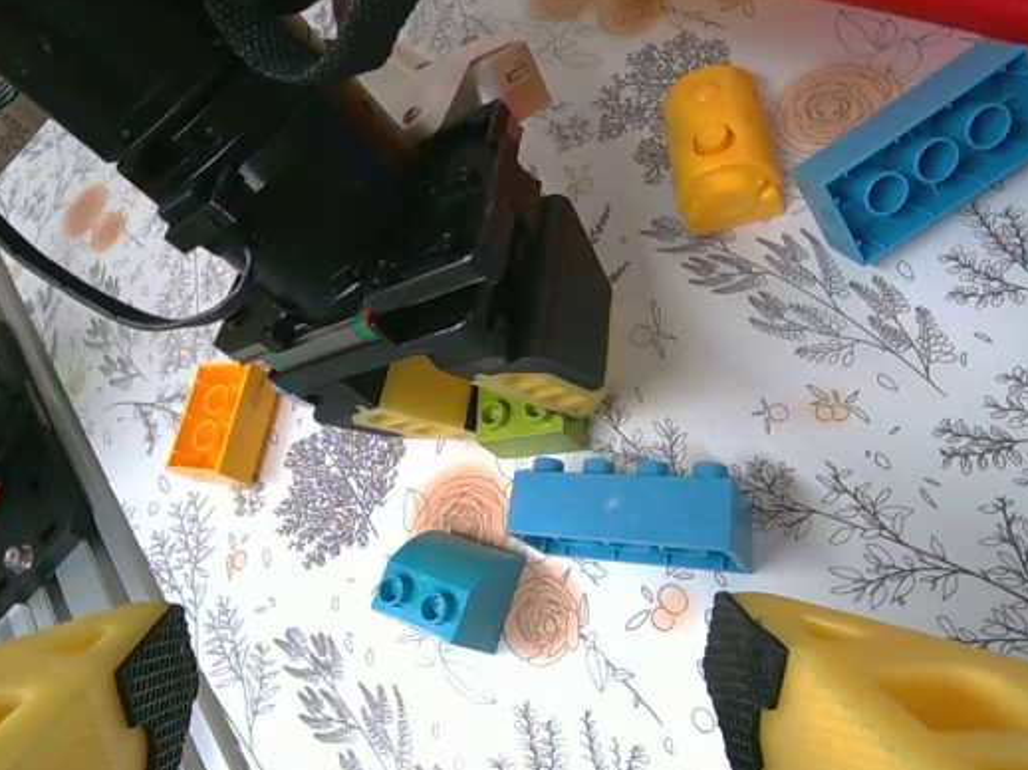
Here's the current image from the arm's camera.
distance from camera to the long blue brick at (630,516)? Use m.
0.210 m

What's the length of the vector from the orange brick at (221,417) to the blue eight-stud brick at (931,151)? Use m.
0.270 m

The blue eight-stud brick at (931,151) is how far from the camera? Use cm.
22.4 cm

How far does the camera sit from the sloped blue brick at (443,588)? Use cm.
23.1 cm

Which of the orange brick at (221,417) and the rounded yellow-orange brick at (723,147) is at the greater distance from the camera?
The orange brick

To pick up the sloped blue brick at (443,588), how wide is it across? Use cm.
4.1 cm

